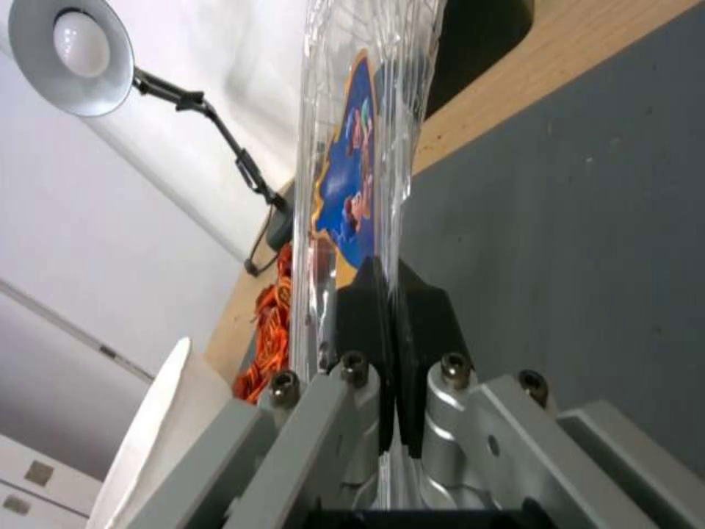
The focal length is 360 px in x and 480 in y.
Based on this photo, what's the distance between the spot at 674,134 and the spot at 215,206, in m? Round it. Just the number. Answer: 1.14
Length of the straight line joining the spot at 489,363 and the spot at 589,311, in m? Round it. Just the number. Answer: 0.06
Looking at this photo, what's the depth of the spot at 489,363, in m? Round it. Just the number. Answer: 0.22
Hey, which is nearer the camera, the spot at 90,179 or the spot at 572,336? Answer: spot at 572,336
